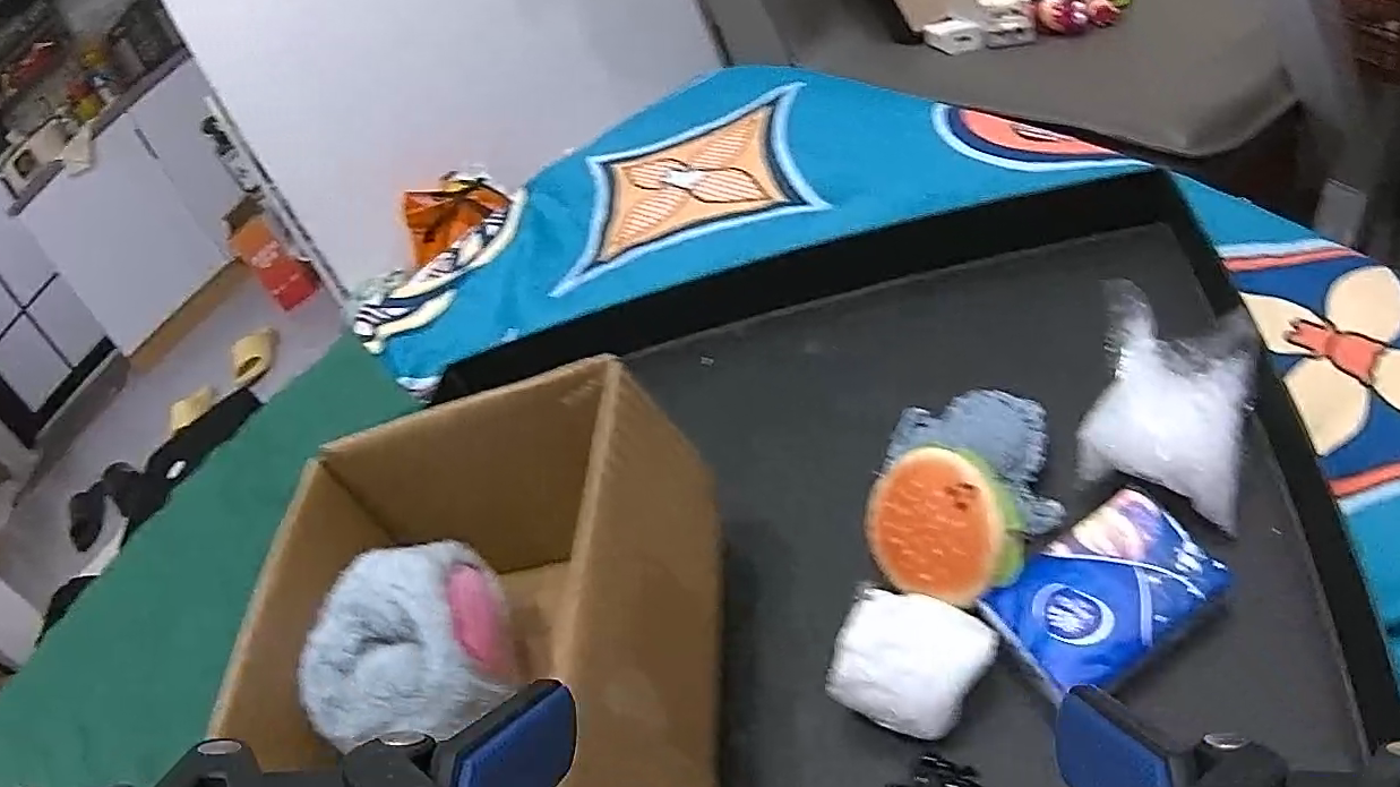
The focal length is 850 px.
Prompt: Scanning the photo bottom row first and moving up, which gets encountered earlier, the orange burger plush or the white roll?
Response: the white roll

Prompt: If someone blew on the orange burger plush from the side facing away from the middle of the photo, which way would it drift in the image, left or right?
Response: left

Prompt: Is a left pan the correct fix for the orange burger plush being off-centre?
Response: no

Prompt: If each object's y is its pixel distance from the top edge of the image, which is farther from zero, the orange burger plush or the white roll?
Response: the white roll

